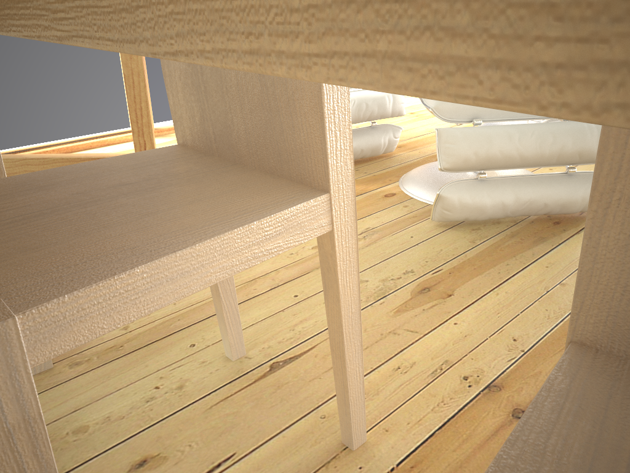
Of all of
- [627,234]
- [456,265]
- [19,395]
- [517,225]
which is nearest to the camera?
[627,234]

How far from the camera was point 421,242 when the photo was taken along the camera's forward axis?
1.56 meters

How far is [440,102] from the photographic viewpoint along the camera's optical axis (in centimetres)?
160

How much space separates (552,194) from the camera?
1615mm

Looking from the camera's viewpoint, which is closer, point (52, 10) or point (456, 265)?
point (52, 10)

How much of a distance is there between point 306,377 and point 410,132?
6.60 ft

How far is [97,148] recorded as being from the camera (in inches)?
84.4

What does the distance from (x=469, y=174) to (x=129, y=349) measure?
130 centimetres

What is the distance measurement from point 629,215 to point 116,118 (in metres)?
2.06

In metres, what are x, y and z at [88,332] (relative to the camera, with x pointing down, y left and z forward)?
(0.09, 0.19, 0.46)

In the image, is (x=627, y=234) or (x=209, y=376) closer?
(x=627, y=234)

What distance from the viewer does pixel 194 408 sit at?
0.95 m

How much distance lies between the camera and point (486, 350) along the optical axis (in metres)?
1.08

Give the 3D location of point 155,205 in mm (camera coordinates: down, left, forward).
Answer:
(-17, 182, 622)

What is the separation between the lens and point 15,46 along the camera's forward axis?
2007 millimetres

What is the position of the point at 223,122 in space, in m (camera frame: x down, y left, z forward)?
(-0.14, 0.13, 0.76)

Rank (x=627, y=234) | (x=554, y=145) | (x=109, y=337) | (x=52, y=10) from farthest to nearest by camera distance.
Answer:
(x=554, y=145) > (x=109, y=337) > (x=52, y=10) > (x=627, y=234)

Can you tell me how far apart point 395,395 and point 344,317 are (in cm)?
31

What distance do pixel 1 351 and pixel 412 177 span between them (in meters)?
1.73

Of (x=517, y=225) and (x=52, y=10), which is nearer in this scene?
(x=52, y=10)

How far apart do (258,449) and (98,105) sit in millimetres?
1636

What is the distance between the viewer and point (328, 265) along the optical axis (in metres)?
0.71

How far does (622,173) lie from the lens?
1.00 ft
